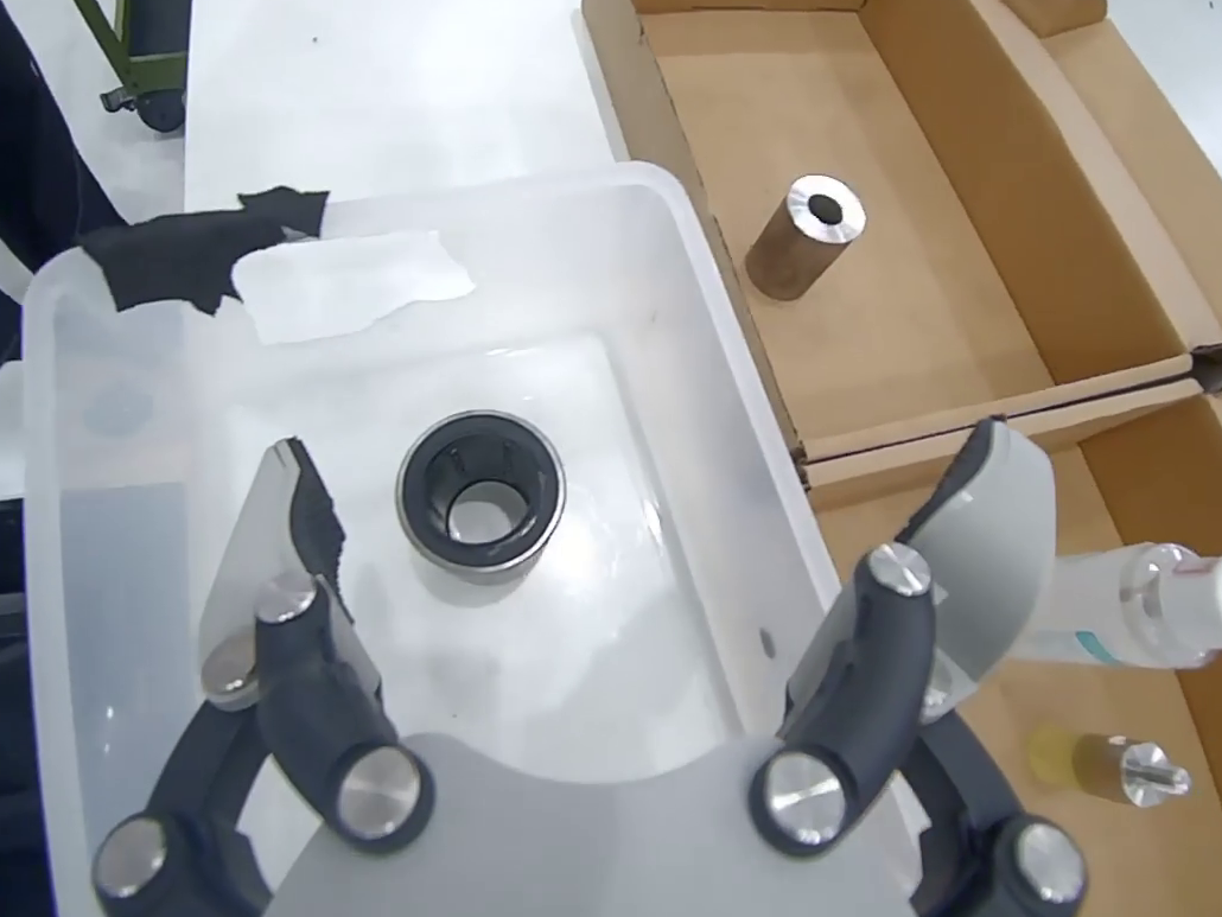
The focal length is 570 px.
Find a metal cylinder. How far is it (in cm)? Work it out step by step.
Position in the image: (804, 235)
Edges: (754, 284), (848, 187)
Apparent span = √((848 - 754)² + (284 - 187)²) = 135 px
Actual span ≈ 6.3 cm
Depth = focal length × actual span / apparent span = 570 × 6.3 / 135 = 26.6 cm
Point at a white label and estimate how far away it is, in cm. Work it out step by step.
Position in the image: (355, 282)
Edges: (243, 301), (462, 265)
Apparent span = √((462 - 243)² + (301 - 265)²) = 222 px
Actual span ≈ 7.2 cm
Depth = focal length × actual span / apparent span = 570 × 7.2 / 222 = 18.5 cm
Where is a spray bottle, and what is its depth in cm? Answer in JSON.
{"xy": [1184, 600], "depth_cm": 15.3}
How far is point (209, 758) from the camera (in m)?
0.077
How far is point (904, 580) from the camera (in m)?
0.083
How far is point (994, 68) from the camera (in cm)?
30.5
